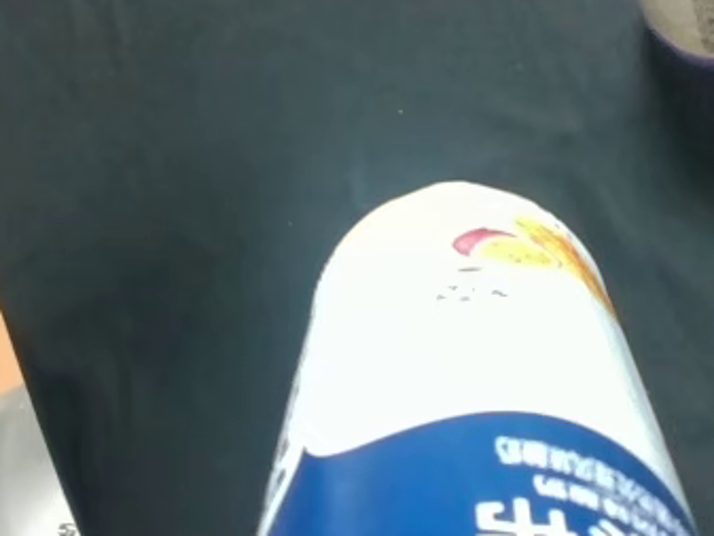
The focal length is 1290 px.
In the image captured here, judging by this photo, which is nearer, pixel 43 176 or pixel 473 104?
pixel 473 104

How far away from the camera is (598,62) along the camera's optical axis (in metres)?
0.40

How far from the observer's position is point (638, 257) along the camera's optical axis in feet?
1.27

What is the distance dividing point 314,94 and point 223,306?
78mm

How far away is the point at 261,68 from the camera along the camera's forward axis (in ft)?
1.49

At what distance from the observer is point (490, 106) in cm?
41.5

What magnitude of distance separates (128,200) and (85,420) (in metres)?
0.08

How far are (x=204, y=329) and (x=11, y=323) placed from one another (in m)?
0.08

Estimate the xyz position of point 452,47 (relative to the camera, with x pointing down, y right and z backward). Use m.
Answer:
(-0.072, 0.031, -0.426)

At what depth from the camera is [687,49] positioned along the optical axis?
38.0 cm

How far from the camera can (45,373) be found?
1.494 feet

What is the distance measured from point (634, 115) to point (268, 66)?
13.1cm

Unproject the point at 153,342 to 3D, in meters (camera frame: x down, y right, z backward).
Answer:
(0.025, -0.069, -0.443)

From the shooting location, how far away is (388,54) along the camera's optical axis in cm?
43.5

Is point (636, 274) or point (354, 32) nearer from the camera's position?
point (636, 274)

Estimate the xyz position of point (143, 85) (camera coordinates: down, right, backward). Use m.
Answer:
(-0.065, -0.076, -0.471)

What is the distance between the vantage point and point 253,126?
1.471 feet

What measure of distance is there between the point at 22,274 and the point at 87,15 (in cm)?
9.9

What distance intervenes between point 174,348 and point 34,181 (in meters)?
0.09

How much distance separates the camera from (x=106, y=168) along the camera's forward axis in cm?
46.8
